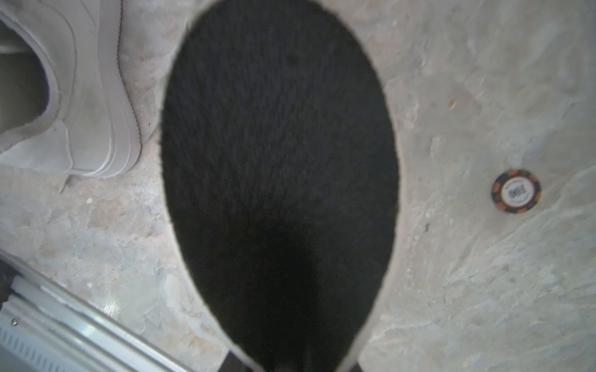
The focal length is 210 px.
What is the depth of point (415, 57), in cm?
21.7
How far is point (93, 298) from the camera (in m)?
0.29
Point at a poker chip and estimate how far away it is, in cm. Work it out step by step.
Pixel: (516, 191)
Opposite edges: (516, 169), (516, 213)
Size in the image = 213 - 169 = 44 px
Physical size ≈ 4.2 cm
Distance from the camera = focal length · physical size / size in the image = 210 · 4.2 / 44 = 20.0 cm
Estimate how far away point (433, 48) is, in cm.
21.4
